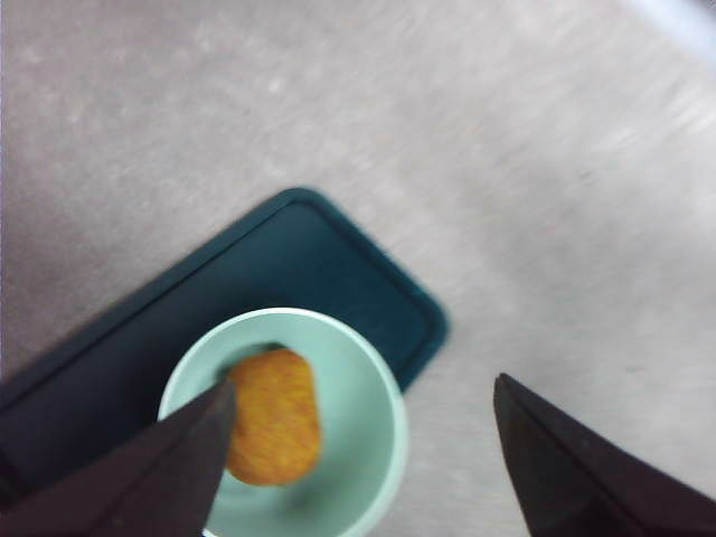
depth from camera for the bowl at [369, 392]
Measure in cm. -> 29.5 centimetres or so.
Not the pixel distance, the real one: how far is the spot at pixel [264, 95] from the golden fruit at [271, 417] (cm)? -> Close to 27.7 centimetres.
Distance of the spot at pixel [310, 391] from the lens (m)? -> Estimated at 0.288 metres.
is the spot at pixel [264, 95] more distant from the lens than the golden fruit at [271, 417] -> Yes
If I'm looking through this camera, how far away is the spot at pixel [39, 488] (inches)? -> It's 10.0 inches away.
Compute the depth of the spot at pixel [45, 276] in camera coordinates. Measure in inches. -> Approximately 12.1 inches.
